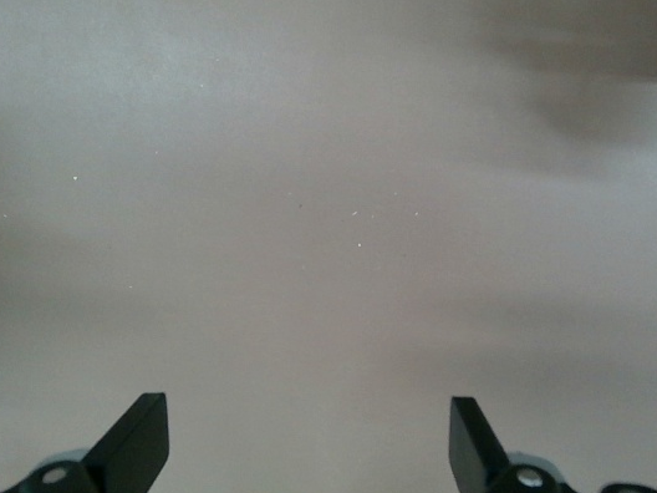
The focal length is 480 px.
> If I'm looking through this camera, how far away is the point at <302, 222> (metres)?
0.580
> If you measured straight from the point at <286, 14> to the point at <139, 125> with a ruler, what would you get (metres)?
0.215
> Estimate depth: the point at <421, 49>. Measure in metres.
0.536
